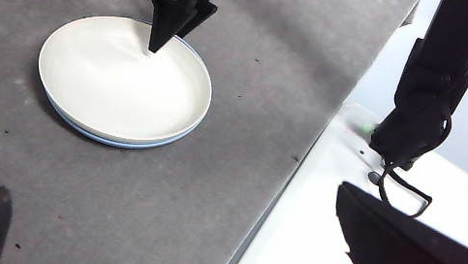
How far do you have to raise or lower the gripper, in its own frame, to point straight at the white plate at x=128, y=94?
116 millimeters down.

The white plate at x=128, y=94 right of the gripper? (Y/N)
N

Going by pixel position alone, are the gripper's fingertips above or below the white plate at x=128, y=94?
Below.

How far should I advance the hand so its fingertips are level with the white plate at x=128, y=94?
383 millimeters.

